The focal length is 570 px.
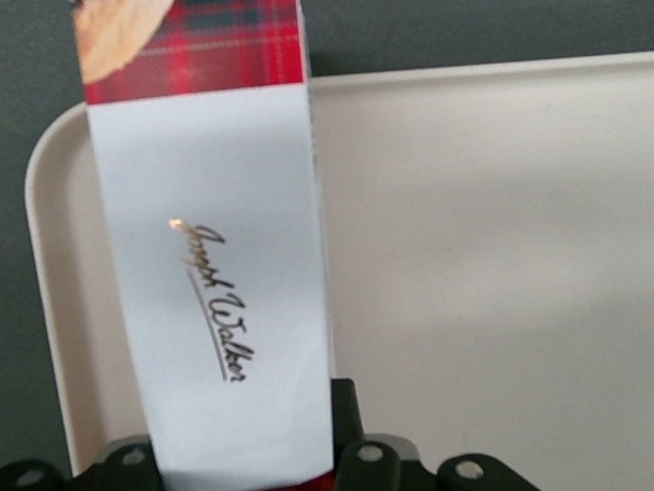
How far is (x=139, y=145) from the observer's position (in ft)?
0.28

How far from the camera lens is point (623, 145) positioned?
0.687 ft

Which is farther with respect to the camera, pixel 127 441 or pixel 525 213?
pixel 525 213

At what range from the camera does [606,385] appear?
9.03 inches

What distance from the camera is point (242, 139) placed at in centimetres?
8.5

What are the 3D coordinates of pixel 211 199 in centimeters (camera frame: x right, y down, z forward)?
(-1.8, -0.7, 8.7)

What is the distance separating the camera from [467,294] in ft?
0.71

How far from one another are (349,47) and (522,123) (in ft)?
0.22

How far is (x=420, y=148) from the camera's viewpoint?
20.1 centimetres

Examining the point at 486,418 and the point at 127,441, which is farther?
the point at 486,418

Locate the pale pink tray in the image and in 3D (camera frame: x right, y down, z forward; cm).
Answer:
[536, 298], at (7.8, 2.0, 21.8)

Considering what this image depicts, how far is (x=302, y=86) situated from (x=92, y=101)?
0.03 m

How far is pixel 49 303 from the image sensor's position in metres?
0.19

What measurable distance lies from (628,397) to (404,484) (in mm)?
157

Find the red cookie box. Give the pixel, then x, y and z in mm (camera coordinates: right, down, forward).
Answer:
(211,283), at (-19, 6, 92)

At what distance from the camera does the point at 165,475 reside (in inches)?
4.06

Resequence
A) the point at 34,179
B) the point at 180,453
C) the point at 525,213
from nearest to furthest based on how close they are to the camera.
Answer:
1. the point at 180,453
2. the point at 34,179
3. the point at 525,213

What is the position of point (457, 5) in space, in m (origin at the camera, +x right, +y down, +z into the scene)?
(0.045, -0.082, 0.193)

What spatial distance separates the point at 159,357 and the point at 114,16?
0.05 meters
